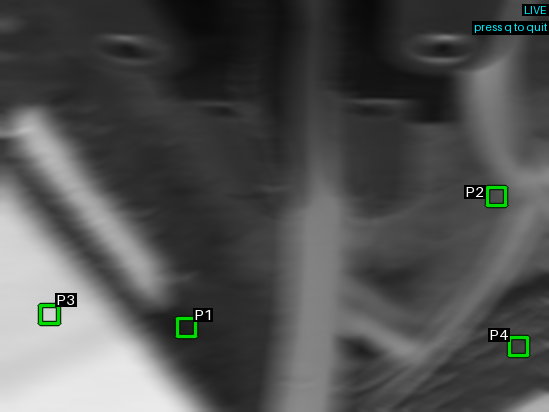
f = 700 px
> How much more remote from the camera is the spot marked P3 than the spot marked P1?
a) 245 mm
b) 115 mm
b
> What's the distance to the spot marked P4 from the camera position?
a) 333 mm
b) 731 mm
a
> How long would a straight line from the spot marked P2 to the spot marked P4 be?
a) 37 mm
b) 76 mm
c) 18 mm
b
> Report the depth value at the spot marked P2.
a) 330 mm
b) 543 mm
a
